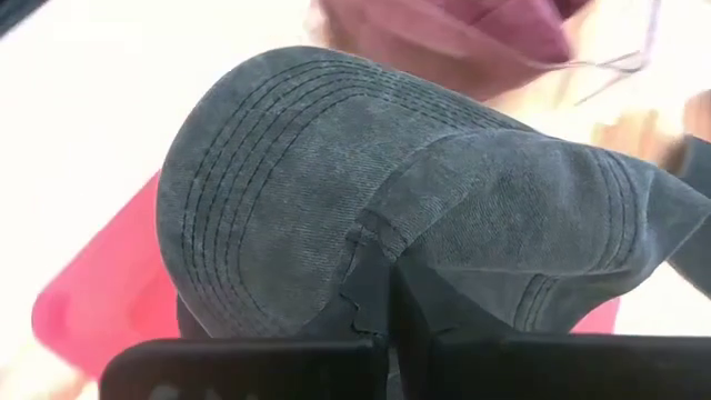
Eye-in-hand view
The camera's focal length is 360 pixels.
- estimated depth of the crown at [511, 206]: 11.3 centimeters.
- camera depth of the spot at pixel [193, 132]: 12.3 centimeters.
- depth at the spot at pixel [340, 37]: 30.8 centimeters.
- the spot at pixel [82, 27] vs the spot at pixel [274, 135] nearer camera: The spot at pixel [274, 135].
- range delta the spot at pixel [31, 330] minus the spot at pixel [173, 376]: 17.3 centimeters.
